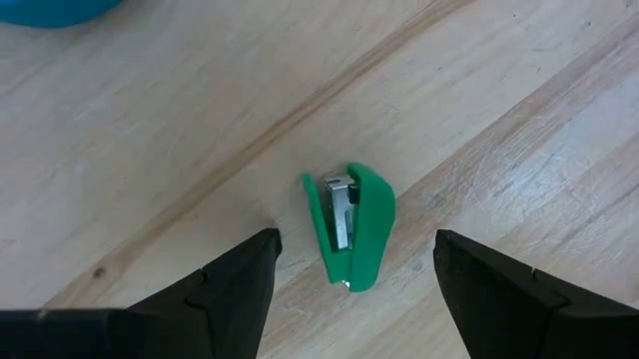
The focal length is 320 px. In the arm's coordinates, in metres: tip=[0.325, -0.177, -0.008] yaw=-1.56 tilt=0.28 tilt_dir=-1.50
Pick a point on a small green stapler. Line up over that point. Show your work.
Small green stapler: pixel (351, 225)
Going straight down, the gripper lands at: (351, 239)
Error right in the picture ≈ -0.005 m
Error up in the picture ≈ 0.010 m
Picture right, in the arm's axes = (cos(yaw), sin(yaw)) = (cos(-1.56), sin(-1.56)) = (0.011, -1.000)
Picture up, in the arm's axes = (-sin(yaw), cos(yaw)) = (1.000, 0.011)
Move = error right × picture right + error up × picture up = -0.005 × (0.011, -1.000) + 0.010 × (1.000, 0.011) = (0.010, 0.005) m
New position = tip + move = (0.325, -0.177) + (0.010, 0.005) = (0.335, -0.172) m
Distance to move = √(0.010² + 0.005²) = 0.011 m
Lined up already (within 0.02 m)? 0.011 < 0.02, so yes
